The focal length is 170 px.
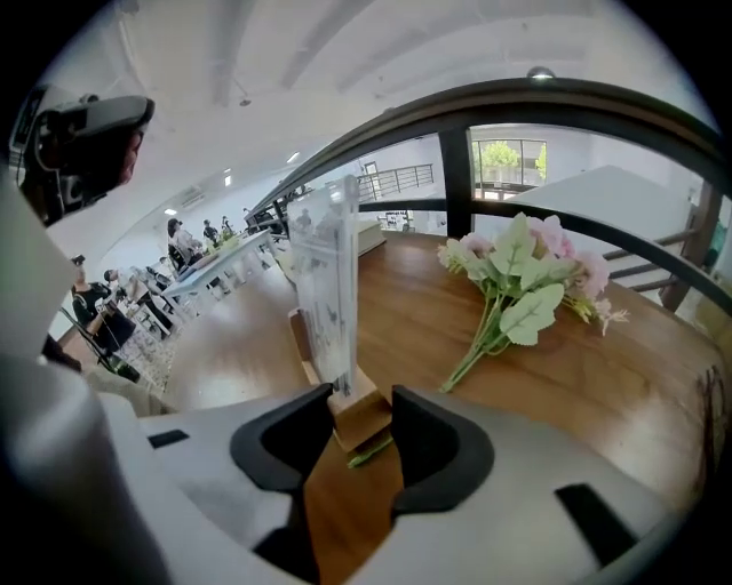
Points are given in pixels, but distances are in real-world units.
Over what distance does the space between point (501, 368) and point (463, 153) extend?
37.6cm

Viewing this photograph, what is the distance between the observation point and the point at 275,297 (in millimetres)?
320

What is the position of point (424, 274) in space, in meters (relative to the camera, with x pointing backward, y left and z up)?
(-0.238, -0.084, 0.034)

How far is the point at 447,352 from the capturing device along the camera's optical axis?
0.139 metres

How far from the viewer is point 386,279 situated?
255 millimetres

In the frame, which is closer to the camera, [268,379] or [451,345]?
[451,345]

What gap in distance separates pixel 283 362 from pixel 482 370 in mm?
203

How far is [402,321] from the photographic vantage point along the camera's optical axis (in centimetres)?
18.2

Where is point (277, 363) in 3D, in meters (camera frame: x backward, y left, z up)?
(-0.188, 0.106, -0.078)

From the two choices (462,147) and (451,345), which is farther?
(462,147)

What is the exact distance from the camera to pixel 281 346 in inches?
8.21

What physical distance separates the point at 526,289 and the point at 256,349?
0.319 metres

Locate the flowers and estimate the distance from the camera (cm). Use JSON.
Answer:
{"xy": [520, 290], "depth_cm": 12.3}

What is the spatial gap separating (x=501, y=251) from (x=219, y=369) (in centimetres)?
38.2

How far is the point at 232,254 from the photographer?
3.221ft

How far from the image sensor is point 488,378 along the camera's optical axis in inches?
4.20

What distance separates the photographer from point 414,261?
10.99 inches

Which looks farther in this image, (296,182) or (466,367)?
(296,182)

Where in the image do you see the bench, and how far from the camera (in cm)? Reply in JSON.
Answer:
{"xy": [423, 307], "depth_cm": 18.9}

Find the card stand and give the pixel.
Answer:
(327,286)
